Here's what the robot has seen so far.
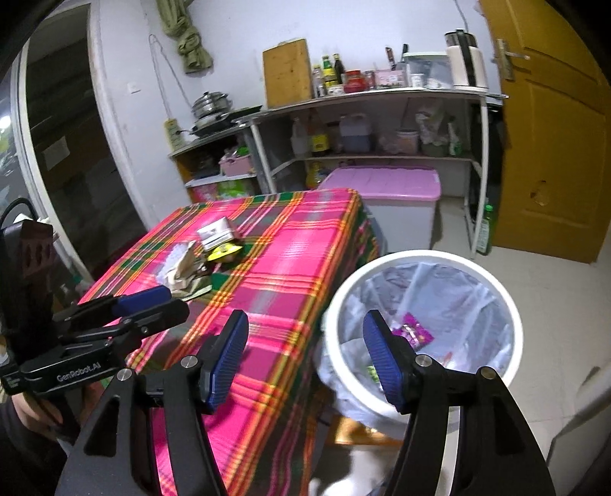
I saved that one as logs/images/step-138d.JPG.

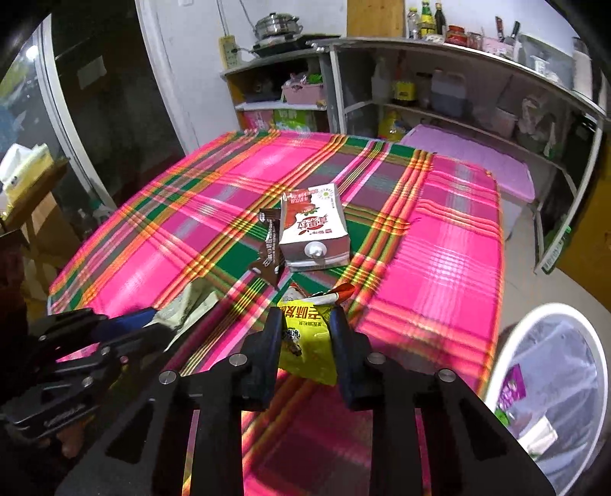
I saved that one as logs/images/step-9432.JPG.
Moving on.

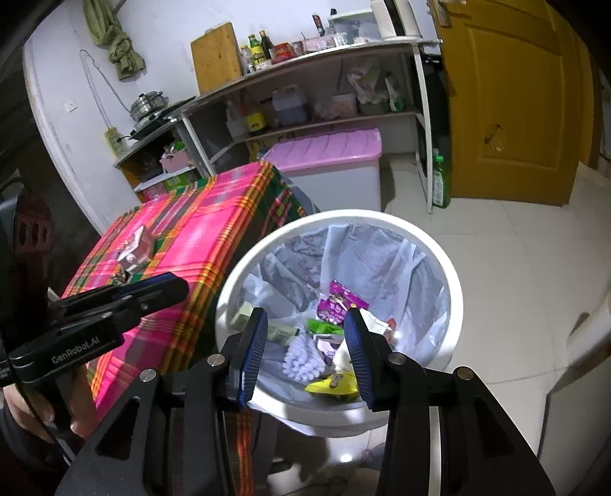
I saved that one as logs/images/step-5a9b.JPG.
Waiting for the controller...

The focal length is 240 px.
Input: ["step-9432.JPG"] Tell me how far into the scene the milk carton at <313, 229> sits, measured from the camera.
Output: 175 mm, roughly.
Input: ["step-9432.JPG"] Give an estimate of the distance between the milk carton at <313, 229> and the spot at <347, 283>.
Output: I get 49 mm.
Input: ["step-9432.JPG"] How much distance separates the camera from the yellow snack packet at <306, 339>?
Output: Roughly 113 mm.
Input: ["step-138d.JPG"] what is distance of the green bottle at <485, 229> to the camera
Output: The depth is 799 mm.
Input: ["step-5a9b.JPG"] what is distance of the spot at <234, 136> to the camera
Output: 1169 mm.
